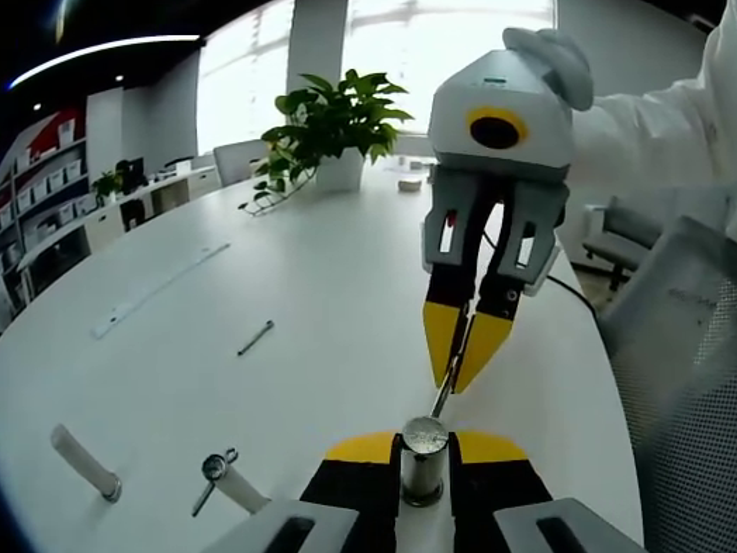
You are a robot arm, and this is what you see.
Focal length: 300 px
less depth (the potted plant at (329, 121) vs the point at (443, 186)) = The point at (443, 186).
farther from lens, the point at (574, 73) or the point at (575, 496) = The point at (575, 496).
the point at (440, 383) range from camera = 148 millimeters.
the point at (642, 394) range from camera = 162 millimeters.
